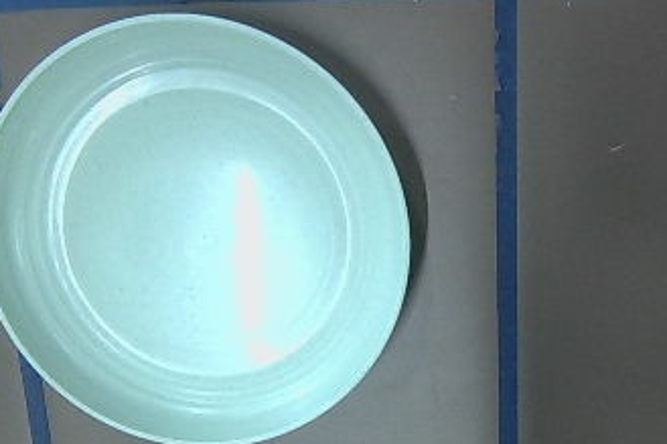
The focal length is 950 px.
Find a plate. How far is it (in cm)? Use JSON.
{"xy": [191, 226], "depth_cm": 45.0}
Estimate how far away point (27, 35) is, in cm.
43.3
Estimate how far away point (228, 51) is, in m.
0.417
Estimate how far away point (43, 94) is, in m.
0.419
